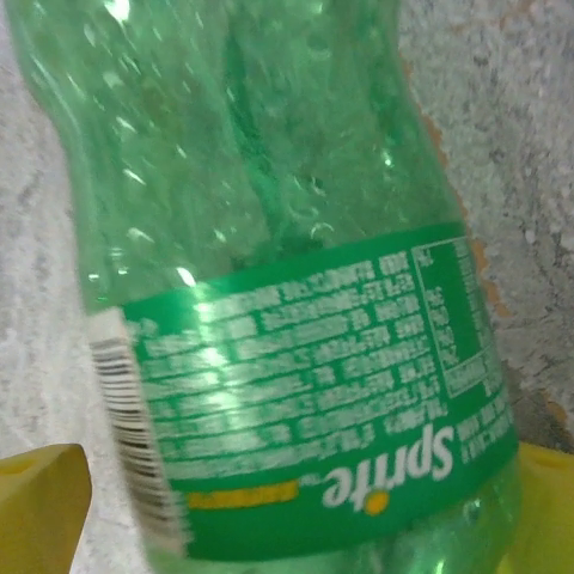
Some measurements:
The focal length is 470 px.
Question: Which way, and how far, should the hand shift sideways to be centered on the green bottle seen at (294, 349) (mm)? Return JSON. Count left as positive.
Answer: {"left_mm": -1}

